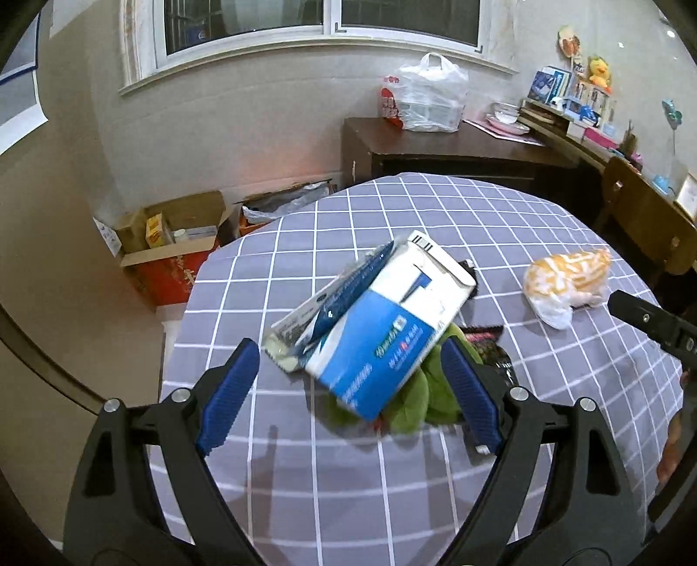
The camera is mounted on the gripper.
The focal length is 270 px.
Question: I need to know which is nearer the camera, pixel (x=373, y=318) or pixel (x=312, y=173).
Answer: pixel (x=373, y=318)

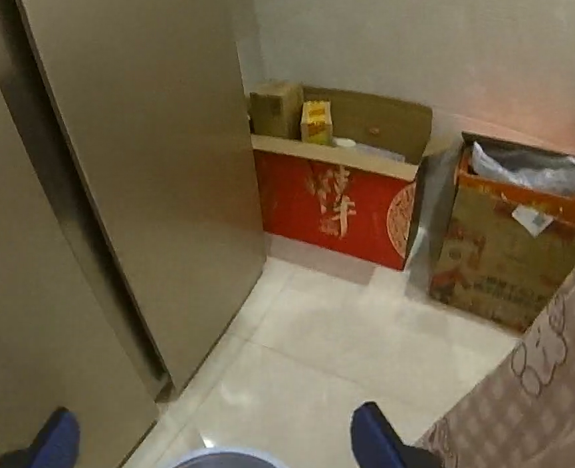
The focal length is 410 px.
Question: I need to know which is nearer the camera, pixel (x=132, y=218) or pixel (x=407, y=218).
Answer: pixel (x=132, y=218)

